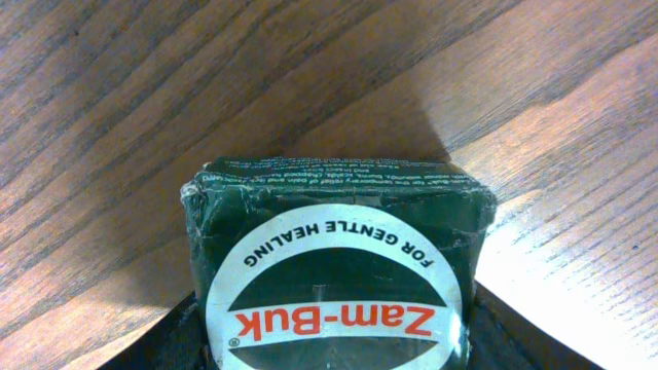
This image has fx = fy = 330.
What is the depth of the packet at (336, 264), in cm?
6.5
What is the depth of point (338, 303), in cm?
6.4
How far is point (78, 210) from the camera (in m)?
0.091
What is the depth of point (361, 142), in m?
0.088
